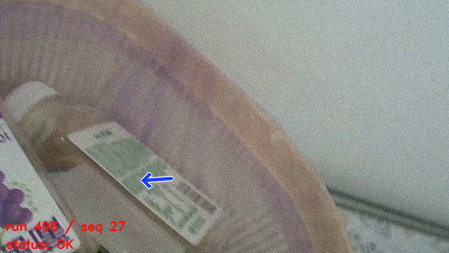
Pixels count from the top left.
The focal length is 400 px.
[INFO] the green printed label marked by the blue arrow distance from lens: 9.1 inches.
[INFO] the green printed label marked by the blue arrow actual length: 3.7 inches.
